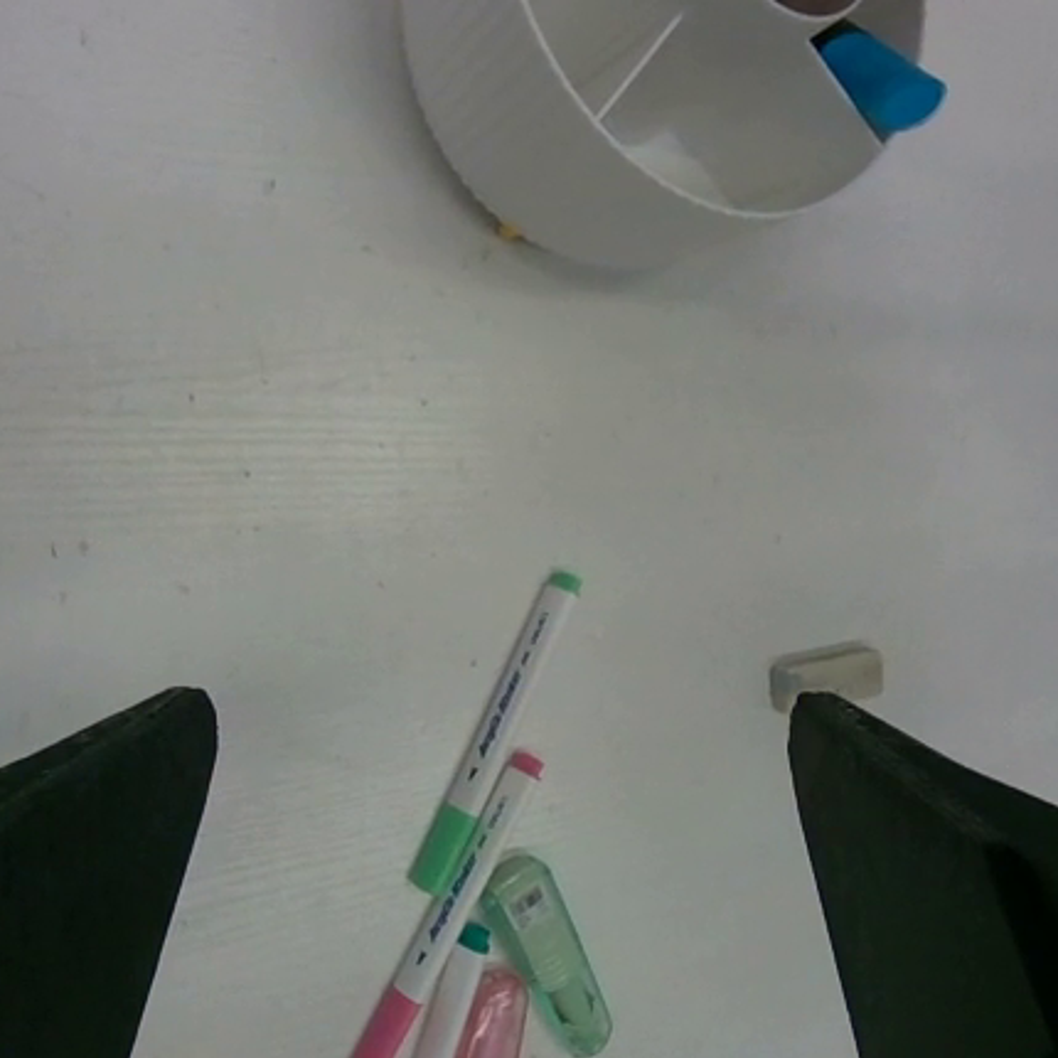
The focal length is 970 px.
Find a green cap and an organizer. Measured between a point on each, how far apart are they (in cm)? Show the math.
Green cap: pixel (451, 830), depth ≈ 33.6 cm
Organizer: pixel (599, 171), depth ≈ 26.1 cm
Offset in the image plane ≈ 20.2 cm
Depth offset = 33.6 - 26.1 = 7.5 cm
Straight-line distance = sqrt(offset in the image plane^2 + depth offset^2) = sqrt(20.2^2 + 7.5^2) = 21.5 cm
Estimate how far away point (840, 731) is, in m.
0.13
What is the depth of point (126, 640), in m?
0.29
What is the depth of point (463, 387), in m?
0.33
